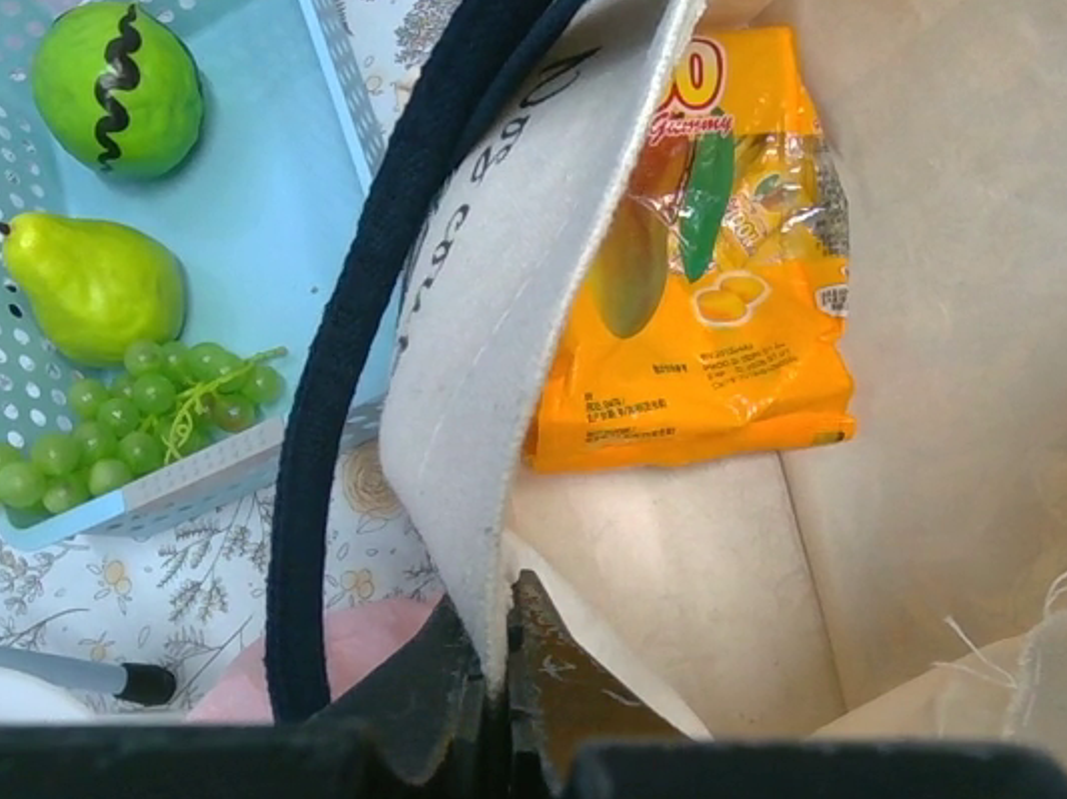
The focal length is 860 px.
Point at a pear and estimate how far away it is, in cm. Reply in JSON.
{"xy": [91, 283], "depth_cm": 39.7}
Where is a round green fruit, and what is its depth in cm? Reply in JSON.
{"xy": [119, 87], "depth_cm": 40.8}
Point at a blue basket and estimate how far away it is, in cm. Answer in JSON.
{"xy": [261, 229], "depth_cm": 45.5}
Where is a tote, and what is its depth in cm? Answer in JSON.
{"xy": [1061, 229], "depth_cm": 29.1}
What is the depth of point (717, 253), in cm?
33.4
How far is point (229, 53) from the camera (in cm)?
47.8
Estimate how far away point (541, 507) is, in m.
0.361
